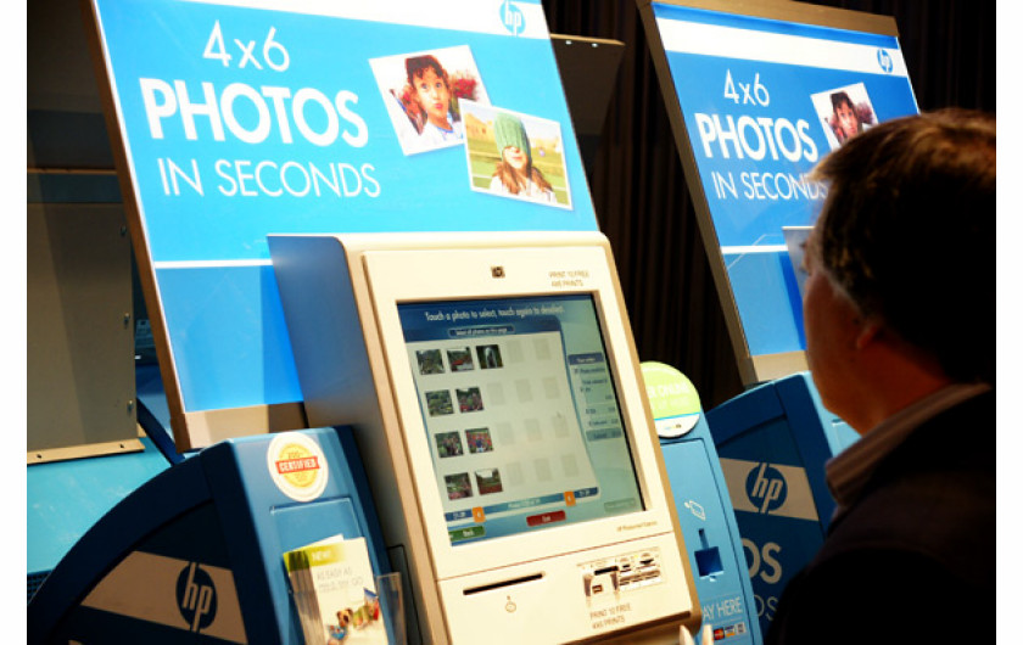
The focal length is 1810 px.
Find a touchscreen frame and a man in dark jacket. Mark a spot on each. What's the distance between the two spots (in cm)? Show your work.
Touchscreen frame: pixel (512, 285), depth ≈ 208.6 cm
Man in dark jacket: pixel (905, 388), depth ≈ 158.4 cm
Gap across the image ≈ 35.8 cm
Depth gap = 208.6 - 158.4 = 50.2 cm
Distance = √(gap across the image² + depth gap²) = √(35.8² + 50.2²) = 61.7 cm
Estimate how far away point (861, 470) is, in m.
1.563
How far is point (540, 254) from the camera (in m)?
2.121
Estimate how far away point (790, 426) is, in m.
2.617
